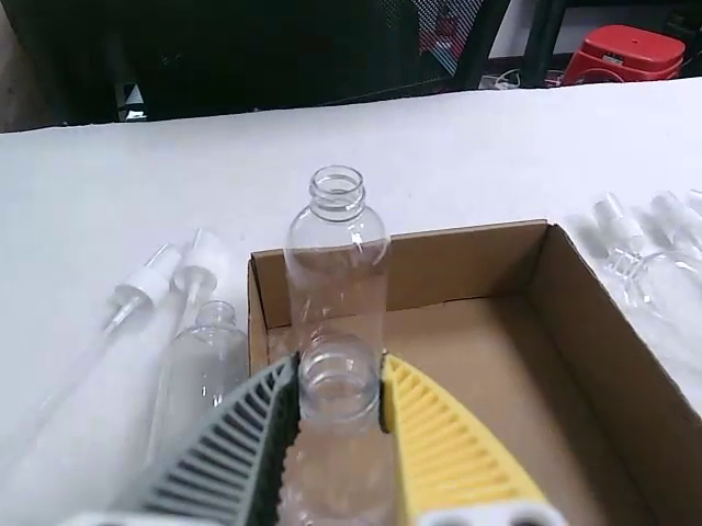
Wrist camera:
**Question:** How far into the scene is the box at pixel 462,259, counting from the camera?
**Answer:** I'd estimate 0.272 m.

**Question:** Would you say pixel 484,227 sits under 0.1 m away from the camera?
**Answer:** No

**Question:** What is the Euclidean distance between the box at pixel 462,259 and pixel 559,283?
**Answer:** About 0.052 m, straight-line.

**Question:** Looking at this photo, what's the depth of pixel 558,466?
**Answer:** The depth is 0.224 m.

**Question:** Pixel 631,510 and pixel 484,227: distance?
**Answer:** That's roughly 0.143 m.

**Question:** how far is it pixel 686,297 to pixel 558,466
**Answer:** Roughly 0.155 m in a straight line.

